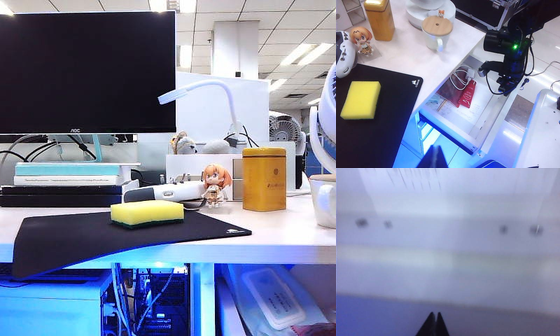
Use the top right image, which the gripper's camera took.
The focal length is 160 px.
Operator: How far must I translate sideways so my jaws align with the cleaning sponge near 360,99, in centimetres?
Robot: left 21.7 centimetres
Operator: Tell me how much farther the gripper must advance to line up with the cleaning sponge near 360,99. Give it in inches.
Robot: 10.3 inches
